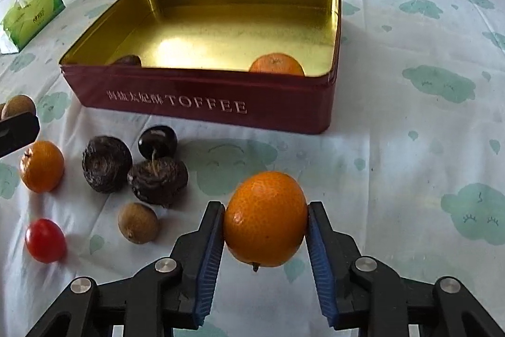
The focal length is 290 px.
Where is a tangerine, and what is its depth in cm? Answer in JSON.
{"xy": [265, 219], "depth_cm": 10.3}
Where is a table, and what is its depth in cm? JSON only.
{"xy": [478, 99], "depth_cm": 20.5}
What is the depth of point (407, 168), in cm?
17.4
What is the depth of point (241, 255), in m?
0.107
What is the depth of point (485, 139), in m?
0.180
